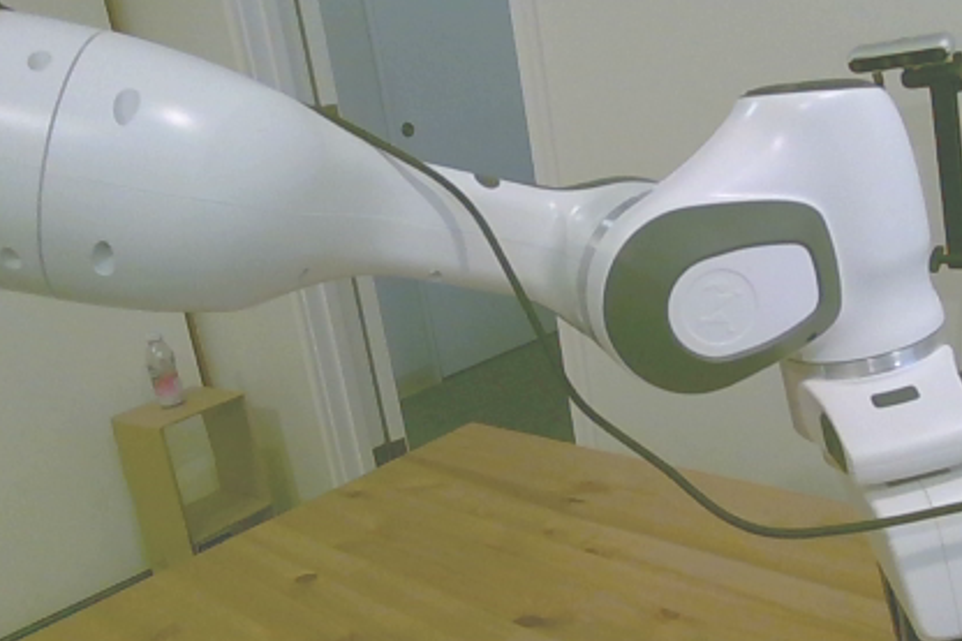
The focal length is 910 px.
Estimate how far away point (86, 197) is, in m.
0.321
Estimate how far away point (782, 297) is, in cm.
39.6
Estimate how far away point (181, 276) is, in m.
0.346
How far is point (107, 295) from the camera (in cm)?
35.0
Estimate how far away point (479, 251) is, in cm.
48.5
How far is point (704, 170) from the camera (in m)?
0.412
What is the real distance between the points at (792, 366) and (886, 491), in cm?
8.1
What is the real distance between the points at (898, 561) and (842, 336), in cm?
10.4
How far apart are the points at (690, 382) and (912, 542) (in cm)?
11.9
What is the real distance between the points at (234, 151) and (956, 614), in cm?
35.6
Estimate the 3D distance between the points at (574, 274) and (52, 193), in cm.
22.4
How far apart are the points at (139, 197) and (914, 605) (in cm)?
35.6
